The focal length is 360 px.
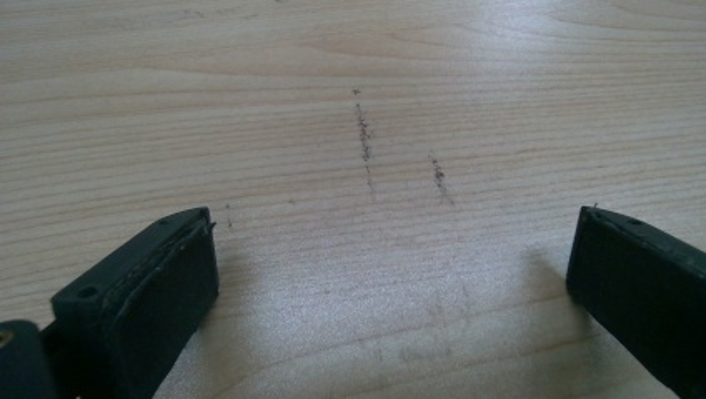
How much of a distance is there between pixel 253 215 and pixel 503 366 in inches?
3.05

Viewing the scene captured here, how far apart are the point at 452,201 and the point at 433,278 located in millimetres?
24

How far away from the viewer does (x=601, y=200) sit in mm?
107

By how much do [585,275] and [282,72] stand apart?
11.2 cm

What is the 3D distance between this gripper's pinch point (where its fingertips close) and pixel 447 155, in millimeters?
29

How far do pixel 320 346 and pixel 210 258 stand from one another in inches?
1.37

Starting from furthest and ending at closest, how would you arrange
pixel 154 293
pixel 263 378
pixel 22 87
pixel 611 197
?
pixel 22 87
pixel 611 197
pixel 263 378
pixel 154 293

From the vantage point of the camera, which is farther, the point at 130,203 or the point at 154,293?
the point at 130,203

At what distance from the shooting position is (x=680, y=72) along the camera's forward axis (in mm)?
129

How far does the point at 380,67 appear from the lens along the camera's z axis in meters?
0.131

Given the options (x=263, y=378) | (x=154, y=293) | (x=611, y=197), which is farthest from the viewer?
(x=611, y=197)

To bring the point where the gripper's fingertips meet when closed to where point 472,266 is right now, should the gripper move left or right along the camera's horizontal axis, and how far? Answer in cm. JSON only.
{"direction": "right", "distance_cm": 2.3}

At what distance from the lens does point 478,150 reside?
0.378ft

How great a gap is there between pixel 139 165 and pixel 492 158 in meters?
0.112

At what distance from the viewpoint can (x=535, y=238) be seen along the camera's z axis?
10.2cm

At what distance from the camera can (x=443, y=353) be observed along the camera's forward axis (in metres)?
0.089

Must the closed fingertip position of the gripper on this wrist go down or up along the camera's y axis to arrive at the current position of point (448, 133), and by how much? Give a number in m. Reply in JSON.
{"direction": "up", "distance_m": 0.029}

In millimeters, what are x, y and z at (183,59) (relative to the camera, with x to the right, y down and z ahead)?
(-63, -53, 135)

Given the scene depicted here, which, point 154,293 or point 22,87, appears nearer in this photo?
point 154,293

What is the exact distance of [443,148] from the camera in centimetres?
11.6

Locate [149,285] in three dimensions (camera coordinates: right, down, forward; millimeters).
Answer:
(-35, 15, 61)

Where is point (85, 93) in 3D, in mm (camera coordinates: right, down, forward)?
(-95, -38, 128)

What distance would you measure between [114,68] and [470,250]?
0.140 metres

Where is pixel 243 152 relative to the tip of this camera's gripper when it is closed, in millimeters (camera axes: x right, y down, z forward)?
(-45, -23, 3)

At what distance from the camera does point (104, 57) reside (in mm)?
136

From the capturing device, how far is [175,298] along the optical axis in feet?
0.226

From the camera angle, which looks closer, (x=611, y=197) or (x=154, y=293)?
(x=154, y=293)
